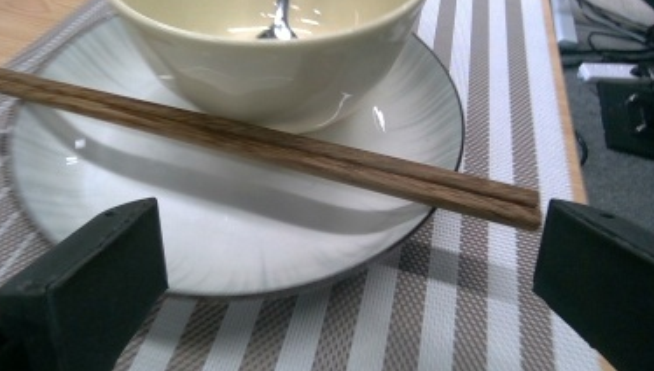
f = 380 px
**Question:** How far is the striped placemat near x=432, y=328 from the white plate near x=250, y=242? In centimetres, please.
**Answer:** 7.2 cm

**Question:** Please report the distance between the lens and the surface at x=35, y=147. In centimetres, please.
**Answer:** 13.9 cm

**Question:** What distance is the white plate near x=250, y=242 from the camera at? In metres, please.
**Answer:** 0.141 m

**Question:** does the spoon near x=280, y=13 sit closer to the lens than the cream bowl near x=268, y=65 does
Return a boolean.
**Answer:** False

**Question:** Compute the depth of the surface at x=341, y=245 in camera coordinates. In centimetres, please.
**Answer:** 13.7 cm

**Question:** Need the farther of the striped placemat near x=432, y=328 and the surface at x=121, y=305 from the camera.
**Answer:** The striped placemat near x=432, y=328

